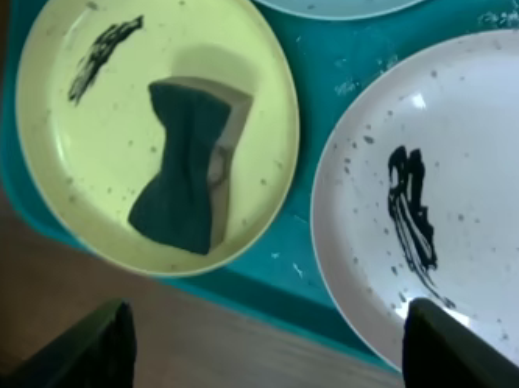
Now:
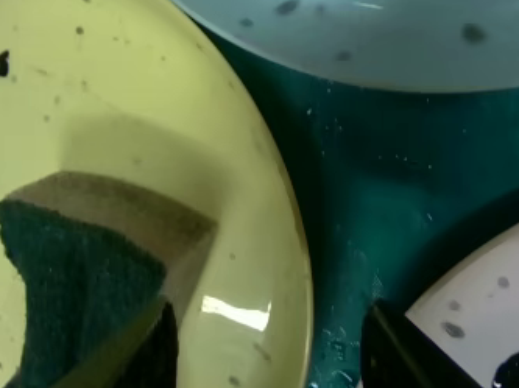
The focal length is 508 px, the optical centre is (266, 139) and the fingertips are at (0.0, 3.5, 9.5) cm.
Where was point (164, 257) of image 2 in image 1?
[230, 102]
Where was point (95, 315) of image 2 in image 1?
[197, 130]
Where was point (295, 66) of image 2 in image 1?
[290, 11]
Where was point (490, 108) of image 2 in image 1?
[376, 28]
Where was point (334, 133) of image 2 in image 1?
[309, 46]
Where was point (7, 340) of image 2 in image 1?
[137, 176]
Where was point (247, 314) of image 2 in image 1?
[269, 144]
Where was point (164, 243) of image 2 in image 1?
[228, 99]
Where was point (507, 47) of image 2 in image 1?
out of view
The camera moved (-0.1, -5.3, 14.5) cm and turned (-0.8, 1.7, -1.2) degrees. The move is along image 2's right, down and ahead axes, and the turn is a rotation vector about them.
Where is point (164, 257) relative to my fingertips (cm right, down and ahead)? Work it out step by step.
In image 1: (230, 102)
Lens distortion: small
Corrected for the turn = (230, 102) rotated by (0.8, -1.7, 1.2) degrees = (216, 94)
Disparity in y = 94 - 257 = -163 px
Pixels from centre = 94 - 139 = -45 px
Depth = (focal length * move down - pixels from centre * move ahead) / disparity = (508 * (-5.3) - (-45) * 14.5) / (-163) = (-2692.4 - (-652.5)) / (-163) = -2039.9 / (-163) = 12.5 cm
Right of the camera = (x - centre x) * depth / focal length = (164 - 266) * 12.5 / 508 = -2.5 cm
Down from the camera = (y - centre y) * depth / focal length = (257 - 139) * 12.5 / 508 = 2.9 cm
From the fingertips = (right, down, depth) - fingertips = (-2.5, 2.9, 12.5) - (0.0, 3.5, 9.5) = (-2.5, -0.6, 3.0) cm
Between the fingers? no
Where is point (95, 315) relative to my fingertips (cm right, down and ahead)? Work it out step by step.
In image 1: (197, 130)
Lens distortion: small
Corrected for the turn = (197, 130) rotated by (0.8, -1.7, 1.2) degrees = (182, 121)
Disparity in y = 121 - 315 = -194 px
Pixels from centre = 121 - 139 = -18 px
Depth = (focal length * move down - pixels from centre * move ahead) / disparity = (508 * (-5.3) - (-18) * 14.5) / (-194) = (-2692.4 - (-261)) / (-194) = -2431.4 / (-194) = 12.5 cm
Right of the camera = (x - centre x) * depth / focal length = (95 - 266) * 12.5 / 508 = -4.2 cm
Down from the camera = (y - centre y) * depth / focal length = (315 - 139) * 12.5 / 508 = 4.3 cm
From the fingertips = (right, down, depth) - fingertips = (-4.2, 4.3, 12.5) - (0.0, 3.5, 9.5) = (-4.2, 0.8, 3.0) cm
Between the fingers? no
